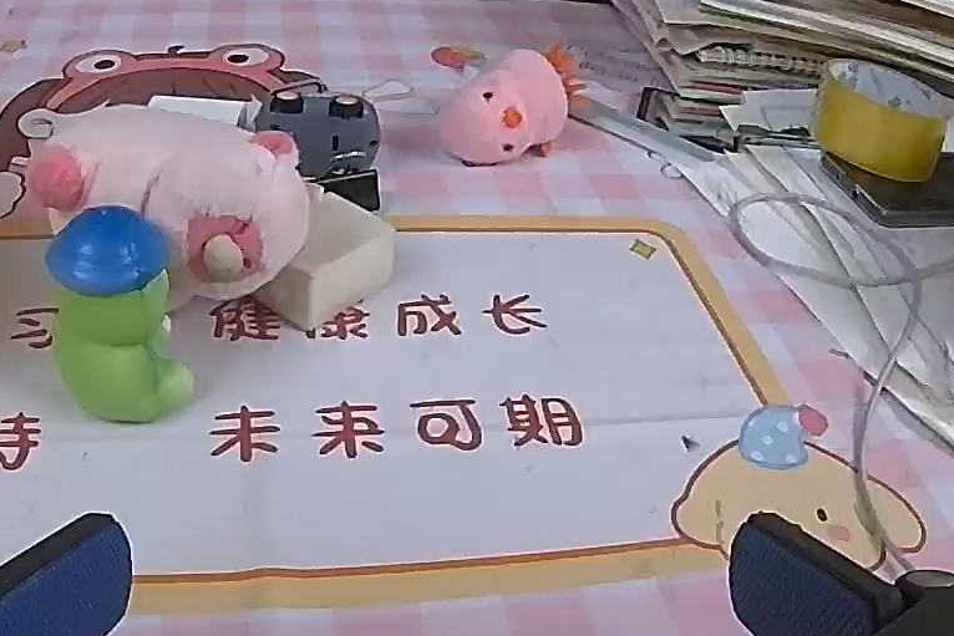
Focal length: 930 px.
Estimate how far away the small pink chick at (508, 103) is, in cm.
52.5
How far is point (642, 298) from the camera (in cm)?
42.4
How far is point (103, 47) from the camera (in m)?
0.596
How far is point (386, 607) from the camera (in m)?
0.280
